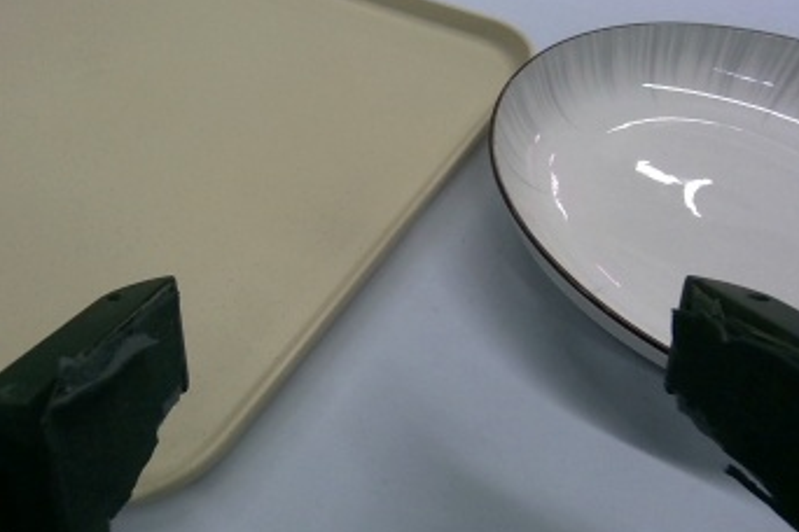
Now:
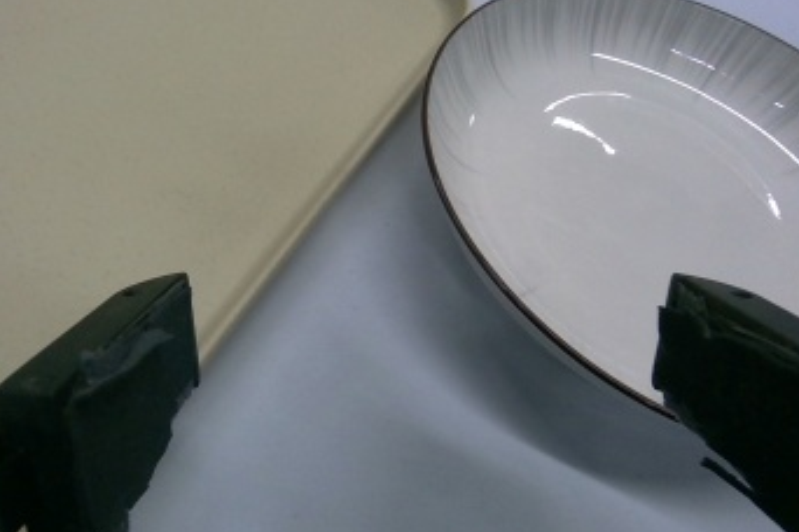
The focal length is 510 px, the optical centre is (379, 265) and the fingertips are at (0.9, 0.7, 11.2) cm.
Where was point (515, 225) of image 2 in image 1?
[582, 236]
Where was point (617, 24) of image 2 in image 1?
[676, 57]
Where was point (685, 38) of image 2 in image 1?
[747, 63]
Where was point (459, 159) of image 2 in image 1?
[525, 180]
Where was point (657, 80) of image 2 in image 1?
[723, 104]
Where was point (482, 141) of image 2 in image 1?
[546, 163]
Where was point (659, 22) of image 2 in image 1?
[719, 51]
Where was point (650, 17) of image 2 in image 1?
[709, 48]
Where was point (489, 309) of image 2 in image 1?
[560, 309]
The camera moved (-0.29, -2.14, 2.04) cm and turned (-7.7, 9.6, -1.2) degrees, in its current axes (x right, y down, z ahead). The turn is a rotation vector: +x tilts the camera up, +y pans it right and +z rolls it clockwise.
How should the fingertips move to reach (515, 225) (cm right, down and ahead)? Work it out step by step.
Same point in image 1: (582, 236)
Lens distortion: small
Corrected for the turn = (582, 236) rotated by (7.7, -9.6, 1.2) degrees = (492, 173)
Disparity in y = 173 - 225 = -52 px
Pixels from centre = 173 - 265 = -92 px
Depth = (focal length × move down - pixels from centre × move ahead) / disparity = (510 × (-2.14) - (-92) × 2.04) / (-52) = (-1091.4 - (-187.68)) / (-52) = -903.72 / (-52) = 17.4 cm
Right of the camera = (x - centre x) × depth / focal length = (515 - 379) × 17.4 / 510 = 4.6 cm
Down from the camera = (y - centre y) × depth / focal length = (225 - 265) × 17.4 / 510 = -1.4 cm
From the fingertips = (right, down, depth) - fingertips = (4.6, -1.4, 17.4) - (0.9, 0.7, 11.2) = (3.7, -2.1, 6.2) cm
Between the fingers? no
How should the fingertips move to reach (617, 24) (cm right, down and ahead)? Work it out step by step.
Same point in image 1: (676, 57)
Lens distortion: small
Corrected for the turn = (676, 57) rotated by (7.7, -9.6, 1.2) degrees = (590, -2)
Disparity in x = 590 - 617 = -27 px
Pixels from centre = 590 - 379 = 211 px
Depth = (focal length × move right - pixels from centre × move ahead) / disparity = (510 × (-0.29) - 211 × 2.04) / (-27) = (-147.9 - 430.44) / (-27) = -578.34 / (-27) = 21.4 cm
Right of the camera = (x - centre x) × depth / focal length = (617 - 379) × 21.4 / 510 = 10.0 cm
Down from the camera = (y - centre y) × depth / focal length = (24 - 265) × 21.4 / 510 = -10.1 cm
From the fingertips = (right, down, depth) - fingertips = (10.0, -10.1, 21.4) - (0.9, 0.7, 11.2) = (9.1, -10.8, 10.2) cm
Between the fingers? no
